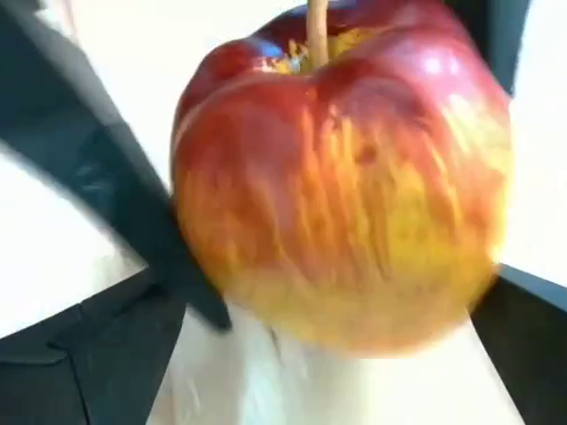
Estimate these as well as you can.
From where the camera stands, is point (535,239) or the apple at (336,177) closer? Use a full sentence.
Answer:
Out of point (535,239) and the apple at (336,177), closest to the camera is the apple at (336,177).
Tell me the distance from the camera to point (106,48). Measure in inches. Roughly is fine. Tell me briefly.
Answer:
From the lens, point (106,48) is about 8 inches away.
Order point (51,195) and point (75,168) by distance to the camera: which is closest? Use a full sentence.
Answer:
Comparing point (51,195) and point (75,168), the smaller distance from the camera belongs to point (75,168).
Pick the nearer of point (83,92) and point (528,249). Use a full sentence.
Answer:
Of point (83,92) and point (528,249), nearest the camera position is point (83,92).
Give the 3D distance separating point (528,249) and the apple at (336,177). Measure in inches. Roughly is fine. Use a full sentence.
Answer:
The Euclidean distance from point (528,249) to the apple at (336,177) measures 5 inches.
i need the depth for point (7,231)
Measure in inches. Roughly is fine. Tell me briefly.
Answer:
Looking through the camera, point (7,231) is about 6 inches away.
